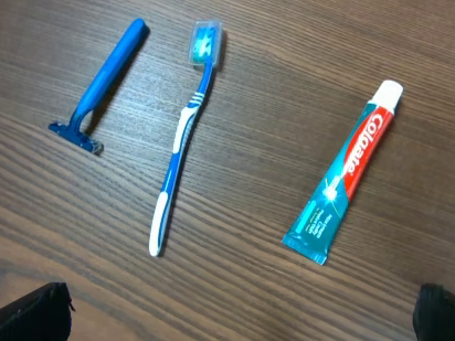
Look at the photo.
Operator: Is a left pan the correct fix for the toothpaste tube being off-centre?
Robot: no
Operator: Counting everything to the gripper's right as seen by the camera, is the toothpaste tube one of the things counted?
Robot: yes
